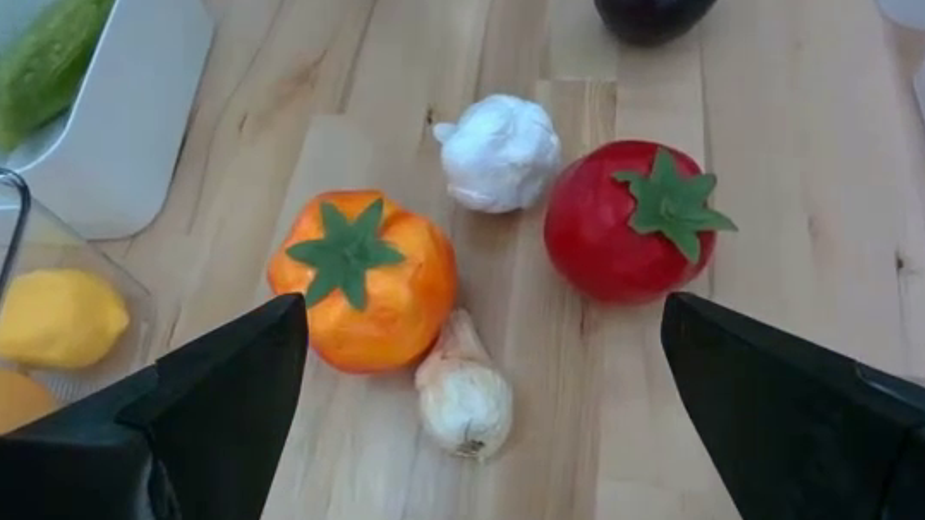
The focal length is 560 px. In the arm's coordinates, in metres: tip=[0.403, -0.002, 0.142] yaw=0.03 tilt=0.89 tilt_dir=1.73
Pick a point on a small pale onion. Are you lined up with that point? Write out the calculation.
Small pale onion: at (464, 395)
Going straight down, the gripper lands at: (515, 443)
Error right in the image ~ -0.018 m
Error up in the image ~ 0.013 m
Image right, in the arm's axes = (cos(yaw), sin(yaw)) = (cos(0.03), sin(0.03)) = (1.000, 0.030)
Image up, in the arm's axes = (-sin(yaw), cos(yaw)) = (-0.030, 1.000)
Move = error right * image right + error up * image up = -0.018 * (1.000, 0.030) + 0.013 * (-0.030, 1.000) = (-0.018, 0.012) m
New position = tip + move = (0.403, -0.002) + (-0.018, 0.012) = (0.385, 0.010) m
Distance to move = sqrt((-0.018)**2 + 0.012**2) = 0.022 m
Lined up (within 0.02 m)? 0.022 >= 0.02, so no
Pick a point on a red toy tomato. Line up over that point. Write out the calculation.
Red toy tomato: at (630, 223)
Going straight down, the gripper lands at: (515, 443)
Error right in the image ~ 0.048 m
Error up in the image ~ 0.063 m
Image right, in the arm's axes = (cos(yaw), sin(yaw)) = (cos(0.03), sin(0.03)) = (1.000, 0.030)
Image up, in the arm's axes = (-sin(yaw), cos(yaw)) = (-0.030, 1.000)
Move = error right * image right + error up * image up = 0.048 * (1.000, 0.030) + 0.063 * (-0.030, 1.000) = (0.046, 0.064) m
New position = tip + move = (0.403, -0.002) + (0.046, 0.064) = (0.449, 0.062) m
Distance to move = sqrt(0.046**2 + 0.064**2) = 0.079 m
Lined up before moving (within 0.02 m)? 0.079 >= 0.02, so no
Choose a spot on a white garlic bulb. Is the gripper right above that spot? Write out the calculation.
White garlic bulb: at (498, 151)
Going straight down, the gripper lands at: (515, 443)
Error right in the image ~ 0.002 m
Error up in the image ~ 0.115 m
Image right, in the arm's axes = (cos(yaw), sin(yaw)) = (cos(0.03), sin(0.03)) = (1.000, 0.030)
Image up, in the arm's axes = (-sin(yaw), cos(yaw)) = (-0.030, 1.000)
Move = error right * image right + error up * image up = 0.002 * (1.000, 0.030) + 0.115 * (-0.030, 1.000) = (-0.001, 0.115) m
New position = tip + move = (0.403, -0.002) + (-0.001, 0.115) = (0.402, 0.113) m
Distance to move = sqrt((-0.001)**2 + 0.115**2) = 0.115 m
Lined up (within 0.02 m)? 0.115 >= 0.02, so no
